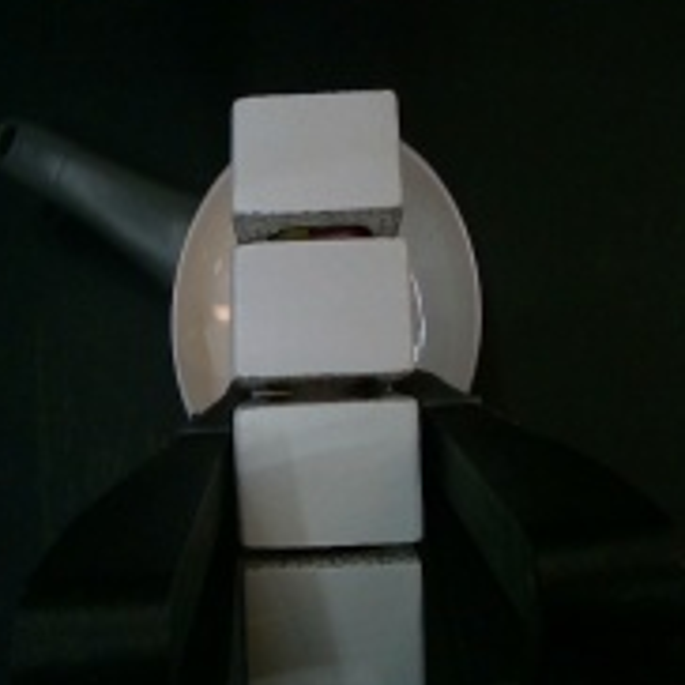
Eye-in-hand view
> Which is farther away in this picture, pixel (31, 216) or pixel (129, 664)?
Pixel (31, 216).
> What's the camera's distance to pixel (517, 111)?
31.2 centimetres.
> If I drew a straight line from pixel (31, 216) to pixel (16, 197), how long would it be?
1.3 centimetres.
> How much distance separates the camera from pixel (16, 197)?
30.4 centimetres.
